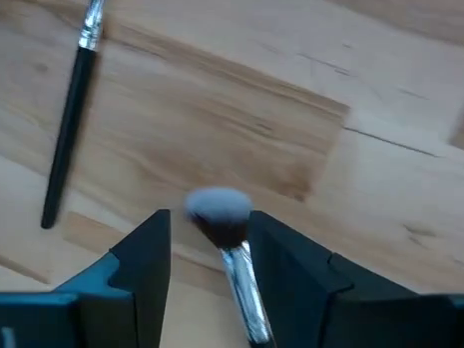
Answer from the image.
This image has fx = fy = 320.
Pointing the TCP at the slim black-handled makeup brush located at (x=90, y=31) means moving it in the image up.
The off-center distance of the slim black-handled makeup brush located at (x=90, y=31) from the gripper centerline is 2 inches to the left.
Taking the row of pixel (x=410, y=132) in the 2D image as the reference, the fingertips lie below it.
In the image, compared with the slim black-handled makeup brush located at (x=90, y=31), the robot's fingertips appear lower.
